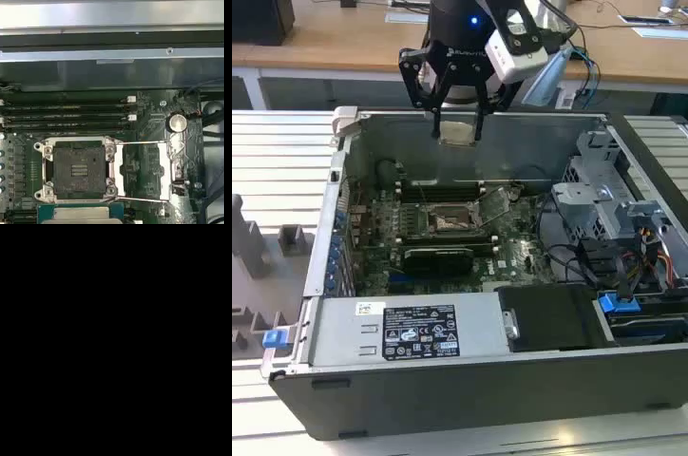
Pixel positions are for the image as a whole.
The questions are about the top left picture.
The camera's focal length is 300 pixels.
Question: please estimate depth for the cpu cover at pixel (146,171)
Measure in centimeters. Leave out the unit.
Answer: 34.9

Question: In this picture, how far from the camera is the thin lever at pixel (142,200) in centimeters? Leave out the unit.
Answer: 34.2

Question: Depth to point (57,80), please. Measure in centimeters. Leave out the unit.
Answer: 30.2

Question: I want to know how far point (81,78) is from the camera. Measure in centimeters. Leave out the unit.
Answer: 29.7

